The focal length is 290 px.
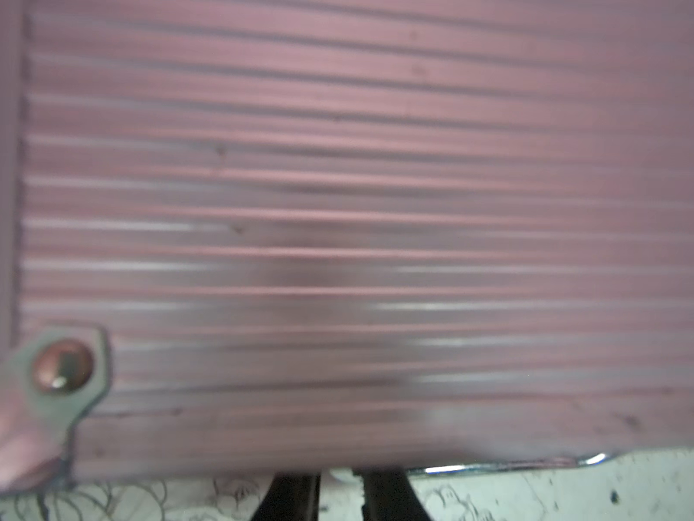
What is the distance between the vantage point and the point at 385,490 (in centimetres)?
6.6

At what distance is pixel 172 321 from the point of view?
4.7 centimetres

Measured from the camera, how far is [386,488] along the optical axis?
2.64 inches

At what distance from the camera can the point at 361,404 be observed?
49 mm

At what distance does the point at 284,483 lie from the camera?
0.215 ft

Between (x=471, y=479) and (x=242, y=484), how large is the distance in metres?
0.081

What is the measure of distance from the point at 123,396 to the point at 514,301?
0.067 meters

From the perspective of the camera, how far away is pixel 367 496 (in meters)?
0.082

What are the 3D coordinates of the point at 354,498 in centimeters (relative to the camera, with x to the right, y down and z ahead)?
(0.3, 7.8, 10.3)

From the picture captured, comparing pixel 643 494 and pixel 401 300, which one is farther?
pixel 643 494

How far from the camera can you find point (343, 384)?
0.049 meters

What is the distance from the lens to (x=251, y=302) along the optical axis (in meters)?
0.048

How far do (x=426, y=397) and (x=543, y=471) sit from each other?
0.101 meters

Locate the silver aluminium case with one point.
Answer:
(390, 180)

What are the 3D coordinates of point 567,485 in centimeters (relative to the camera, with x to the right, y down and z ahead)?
(8.4, 8.0, 11.3)

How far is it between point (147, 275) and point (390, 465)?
2.54 inches

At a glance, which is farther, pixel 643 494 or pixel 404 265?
pixel 643 494
